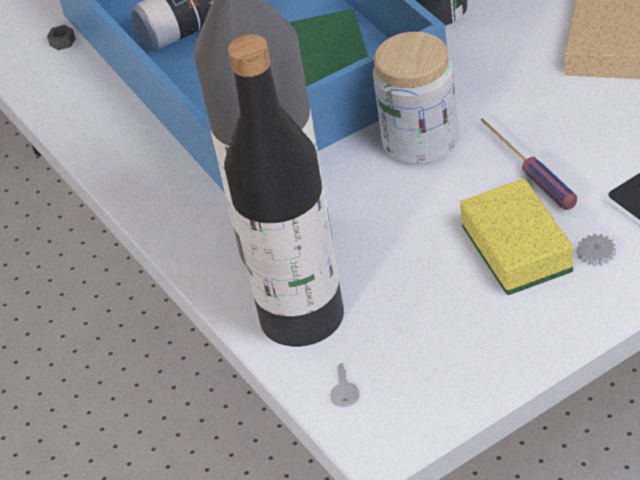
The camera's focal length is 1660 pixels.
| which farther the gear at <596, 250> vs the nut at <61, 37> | The nut. |
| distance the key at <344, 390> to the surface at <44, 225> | 1.3 metres. |
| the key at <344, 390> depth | 1.4 metres. |
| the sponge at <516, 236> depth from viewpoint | 1.5 metres. |
